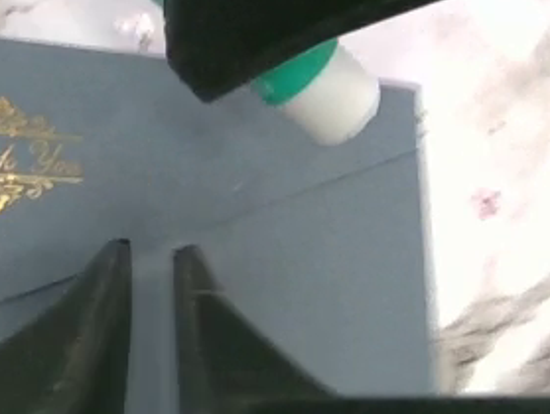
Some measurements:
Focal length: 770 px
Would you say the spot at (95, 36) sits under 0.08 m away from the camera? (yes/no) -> no
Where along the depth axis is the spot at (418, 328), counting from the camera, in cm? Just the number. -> 20.3
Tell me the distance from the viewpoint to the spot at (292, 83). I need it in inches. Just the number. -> 5.7
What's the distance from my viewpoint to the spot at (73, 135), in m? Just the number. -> 0.170
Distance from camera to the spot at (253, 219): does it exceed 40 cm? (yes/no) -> no
